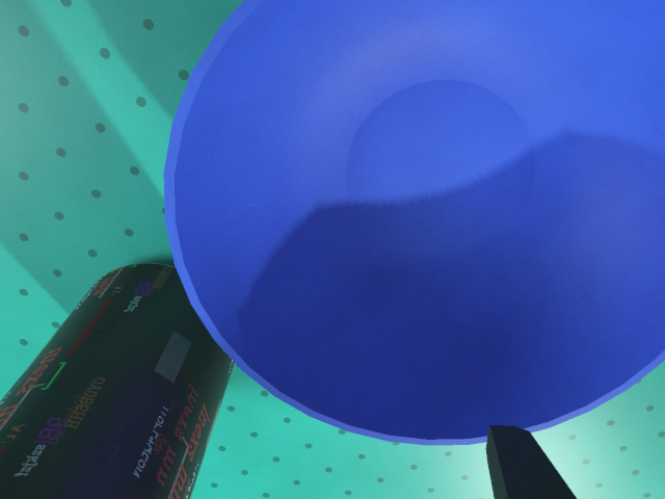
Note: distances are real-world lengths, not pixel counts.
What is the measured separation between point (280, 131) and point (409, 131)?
46 mm

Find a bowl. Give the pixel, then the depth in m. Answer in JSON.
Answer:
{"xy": [459, 203], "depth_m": 0.220}

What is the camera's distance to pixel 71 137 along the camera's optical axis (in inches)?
8.75

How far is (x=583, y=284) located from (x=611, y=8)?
98 millimetres

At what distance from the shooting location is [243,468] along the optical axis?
299 millimetres

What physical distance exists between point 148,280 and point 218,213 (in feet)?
0.17

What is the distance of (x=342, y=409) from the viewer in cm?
21.3

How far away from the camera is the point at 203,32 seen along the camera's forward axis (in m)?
0.20

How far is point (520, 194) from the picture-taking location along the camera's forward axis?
0.710 feet

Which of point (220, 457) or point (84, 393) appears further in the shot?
point (220, 457)

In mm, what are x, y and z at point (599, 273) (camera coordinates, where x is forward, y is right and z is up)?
(210, 97, -9)

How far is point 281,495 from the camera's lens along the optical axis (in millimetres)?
307

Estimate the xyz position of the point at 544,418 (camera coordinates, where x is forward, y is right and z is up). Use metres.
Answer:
(0.205, 0.075, -0.060)

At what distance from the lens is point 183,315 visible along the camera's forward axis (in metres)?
0.22

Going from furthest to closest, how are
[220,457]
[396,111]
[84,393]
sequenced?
[220,457] > [396,111] > [84,393]

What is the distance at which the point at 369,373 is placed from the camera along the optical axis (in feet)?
0.74

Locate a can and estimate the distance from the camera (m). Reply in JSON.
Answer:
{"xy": [104, 402], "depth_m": 0.173}

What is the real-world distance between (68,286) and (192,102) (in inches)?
5.16

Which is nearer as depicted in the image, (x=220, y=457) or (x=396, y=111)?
(x=396, y=111)
